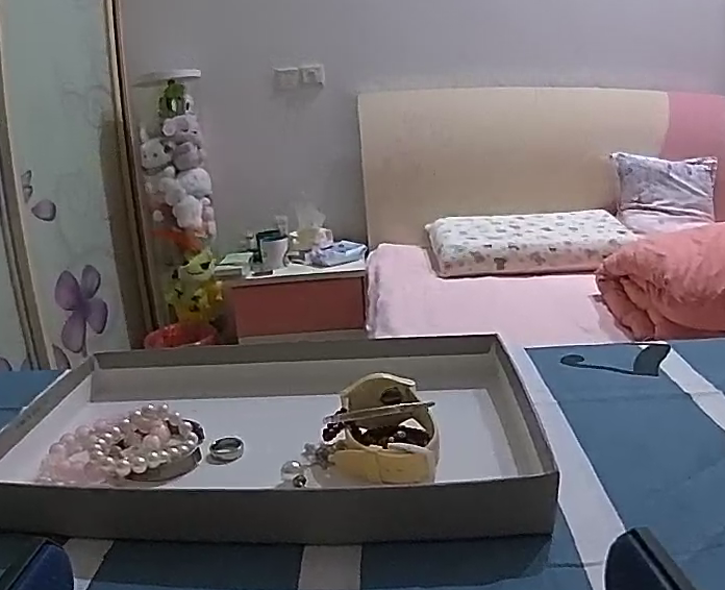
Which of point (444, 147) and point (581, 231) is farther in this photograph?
point (444, 147)

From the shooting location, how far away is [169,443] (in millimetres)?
381

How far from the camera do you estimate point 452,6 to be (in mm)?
2207

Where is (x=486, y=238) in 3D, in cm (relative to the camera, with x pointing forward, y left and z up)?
(198.2, -38.7, 18.0)

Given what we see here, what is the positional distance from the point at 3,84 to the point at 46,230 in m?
0.461

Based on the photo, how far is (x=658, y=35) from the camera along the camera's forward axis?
2191 mm

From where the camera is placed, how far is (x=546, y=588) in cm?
25.2

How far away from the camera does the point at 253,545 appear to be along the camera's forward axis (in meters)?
0.298

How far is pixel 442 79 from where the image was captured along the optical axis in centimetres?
227.8

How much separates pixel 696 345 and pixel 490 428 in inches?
9.73

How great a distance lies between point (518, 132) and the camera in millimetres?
2241

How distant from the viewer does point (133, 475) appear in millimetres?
357

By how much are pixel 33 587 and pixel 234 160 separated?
2388 mm

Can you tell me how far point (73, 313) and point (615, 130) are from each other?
1.975 m

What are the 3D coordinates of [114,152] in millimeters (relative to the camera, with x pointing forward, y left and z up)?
(2225, 911, 541)

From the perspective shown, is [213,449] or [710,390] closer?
[213,449]

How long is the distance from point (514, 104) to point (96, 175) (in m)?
1.498

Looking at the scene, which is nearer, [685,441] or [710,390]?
[685,441]

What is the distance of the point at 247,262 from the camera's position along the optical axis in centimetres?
220.0

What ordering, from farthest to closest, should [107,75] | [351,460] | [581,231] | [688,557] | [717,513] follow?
[107,75], [581,231], [351,460], [717,513], [688,557]

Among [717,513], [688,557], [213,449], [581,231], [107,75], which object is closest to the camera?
[688,557]

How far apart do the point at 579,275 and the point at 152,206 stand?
1467 mm

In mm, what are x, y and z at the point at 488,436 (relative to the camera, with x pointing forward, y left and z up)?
(391, -79, -87)
